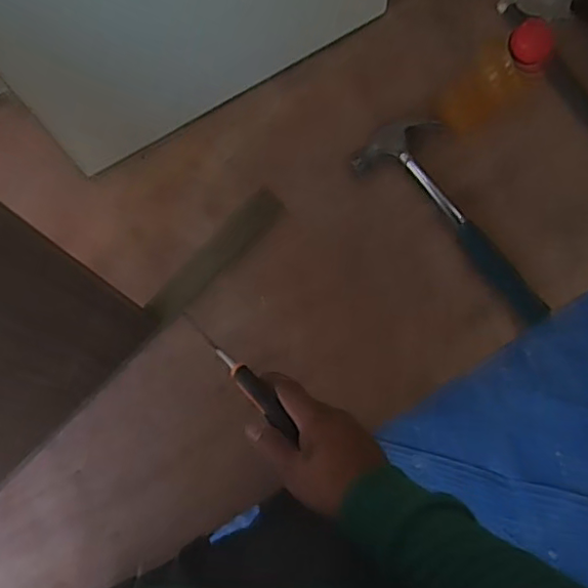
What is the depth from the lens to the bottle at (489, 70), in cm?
54.4
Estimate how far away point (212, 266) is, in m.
0.602
